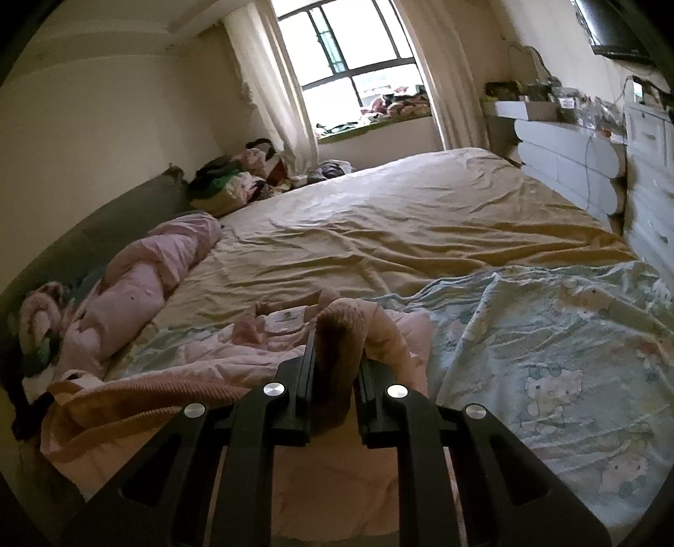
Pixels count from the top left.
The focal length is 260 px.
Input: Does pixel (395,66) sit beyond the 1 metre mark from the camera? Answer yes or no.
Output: Yes.
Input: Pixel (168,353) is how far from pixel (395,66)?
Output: Roughly 3.48 metres.
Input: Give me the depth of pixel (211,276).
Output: Roughly 0.96 metres.
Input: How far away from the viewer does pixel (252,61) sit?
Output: Roughly 1.85 metres.
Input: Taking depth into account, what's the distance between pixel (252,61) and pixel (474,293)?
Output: Roughly 2.86 metres.
